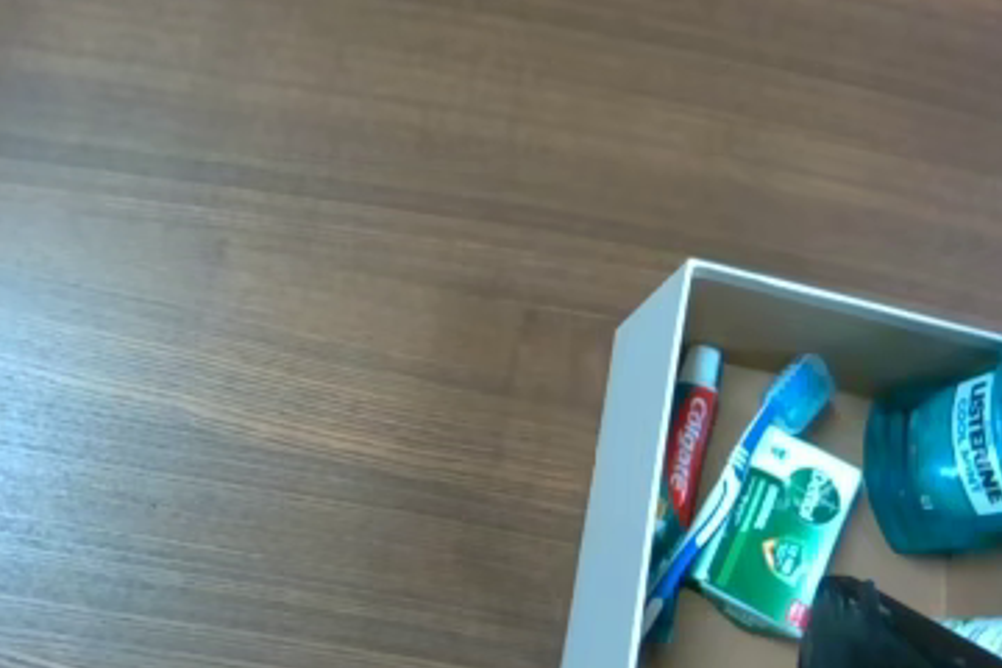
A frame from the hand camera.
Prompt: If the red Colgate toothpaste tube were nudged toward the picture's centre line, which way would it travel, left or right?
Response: left

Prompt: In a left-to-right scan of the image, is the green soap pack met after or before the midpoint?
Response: after

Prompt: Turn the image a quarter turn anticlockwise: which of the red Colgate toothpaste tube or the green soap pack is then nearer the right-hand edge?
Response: the green soap pack

